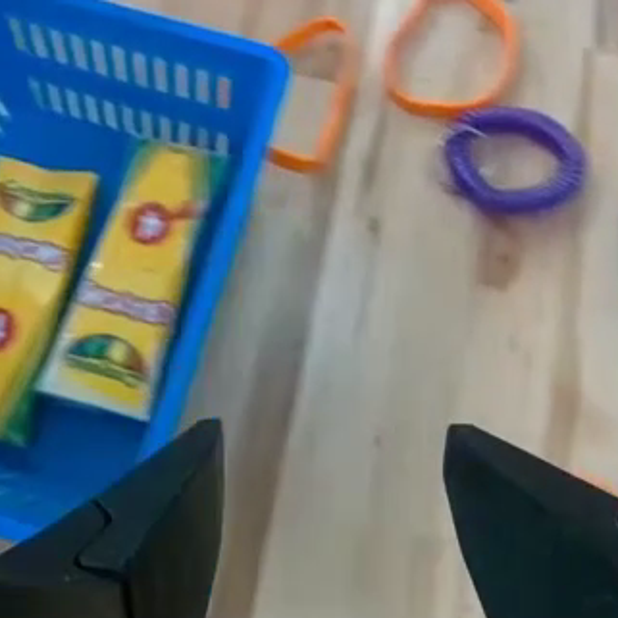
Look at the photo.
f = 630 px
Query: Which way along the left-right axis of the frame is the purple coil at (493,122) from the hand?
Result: right
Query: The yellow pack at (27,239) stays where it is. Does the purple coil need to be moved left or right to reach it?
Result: left
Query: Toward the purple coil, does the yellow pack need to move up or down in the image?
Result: up
